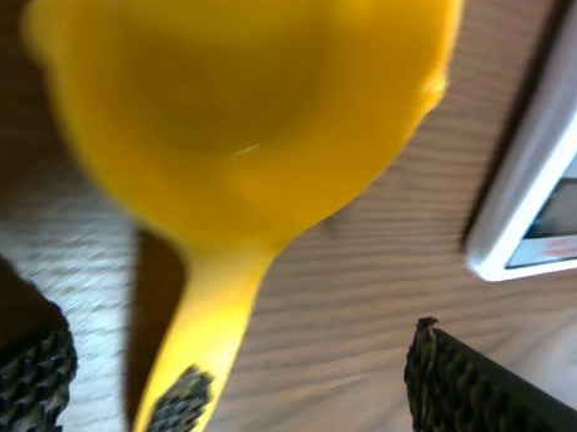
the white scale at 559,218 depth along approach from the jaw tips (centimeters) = 6
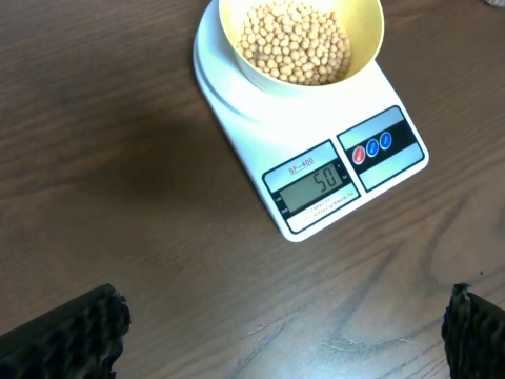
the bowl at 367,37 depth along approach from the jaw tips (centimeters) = 22
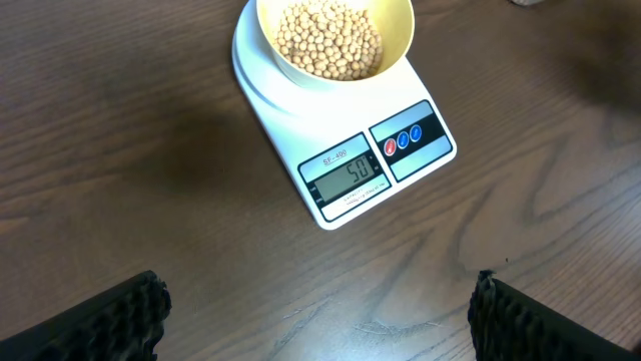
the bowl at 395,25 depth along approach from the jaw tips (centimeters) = 22
